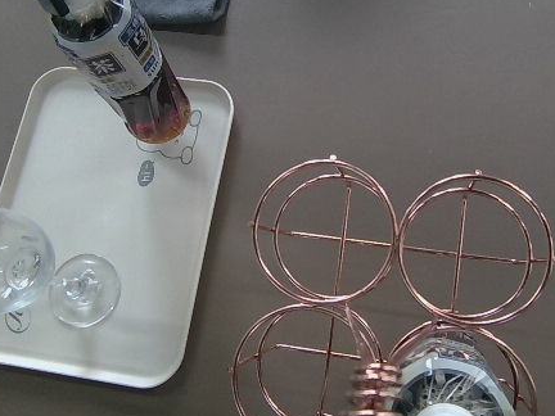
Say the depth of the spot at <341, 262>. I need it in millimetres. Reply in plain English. Measured from the camera, the spot at <341, 262> is 547 mm away.
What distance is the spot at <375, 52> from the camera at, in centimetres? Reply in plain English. The spot at <375, 52> sits 60.3 cm from the camera.
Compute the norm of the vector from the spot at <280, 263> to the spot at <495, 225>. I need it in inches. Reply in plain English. distance from the spot at <280, 263> to the spot at <495, 225> is roughly 7.8 in
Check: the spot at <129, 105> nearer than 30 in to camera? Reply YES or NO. YES.
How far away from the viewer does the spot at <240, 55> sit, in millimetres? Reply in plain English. The spot at <240, 55> is at a depth of 633 mm.
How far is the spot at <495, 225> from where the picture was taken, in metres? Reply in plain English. The camera is separated from the spot at <495, 225> by 0.533 m.
